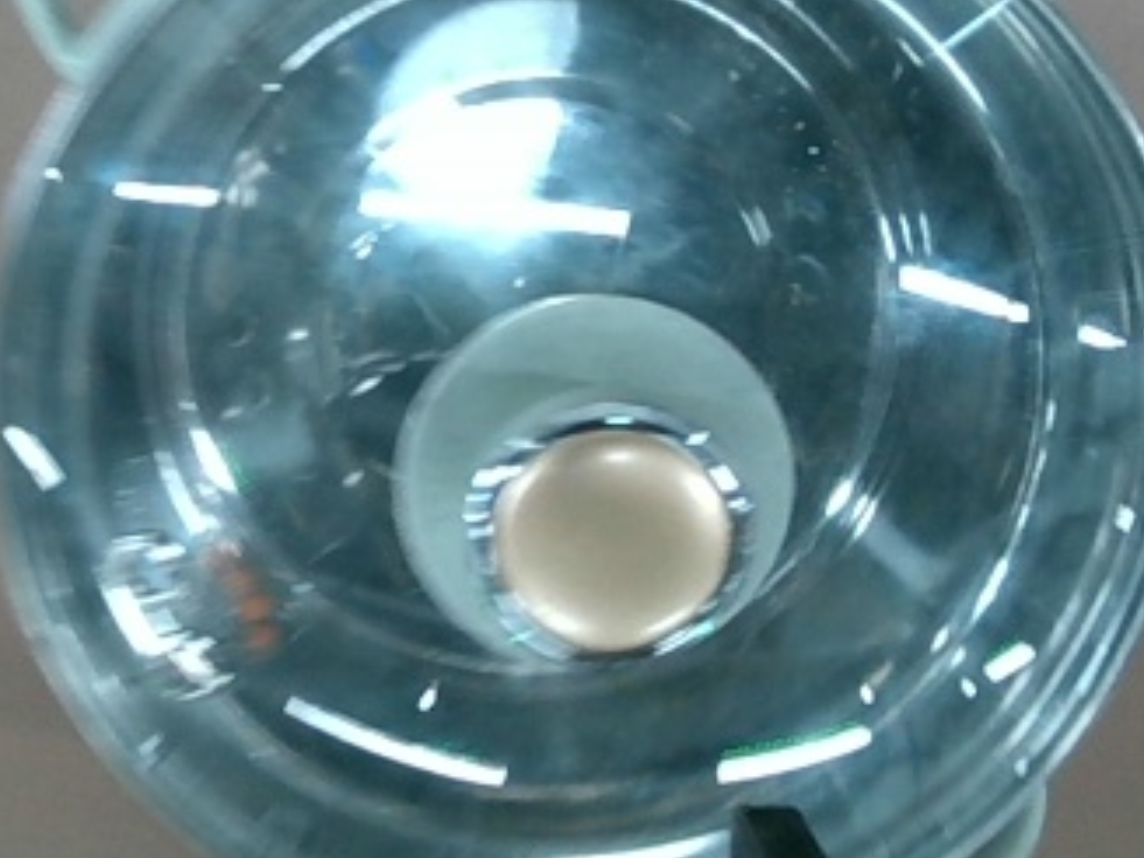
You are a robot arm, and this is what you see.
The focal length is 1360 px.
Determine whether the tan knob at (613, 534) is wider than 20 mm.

yes

